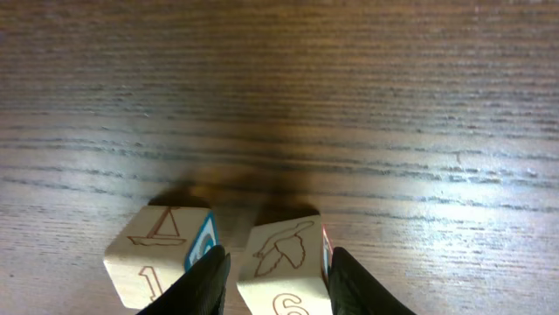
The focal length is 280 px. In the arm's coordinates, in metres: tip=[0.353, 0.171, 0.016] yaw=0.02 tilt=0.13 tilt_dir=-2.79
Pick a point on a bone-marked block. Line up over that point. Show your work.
Bone-marked block: pixel (166, 239)
Spot straight below the gripper: (276, 260)
Offset right in the image ~ -0.040 m
Offset up in the image ~ 0.001 m
Image right, in the arm's axes = (cos(yaw), sin(yaw)) = (cos(0.02), sin(0.02)) = (1.000, 0.020)
Image up, in the arm's axes = (-sin(yaw), cos(yaw)) = (-0.020, 1.000)
Move = offset right * image right + offset up * image up = -0.040 * (1.000, 0.020) + 0.001 * (-0.020, 1.000) = (-0.040, 0.000) m
Goal = tip + move = (0.353, 0.171) + (-0.040, 0.000) = (0.313, 0.171) m
Distance to move = sqrt((-0.040)**2 + 0.000**2) = 0.040 m
Lined up to begin with (within 0.02 m)? 0.040 >= 0.02, so no
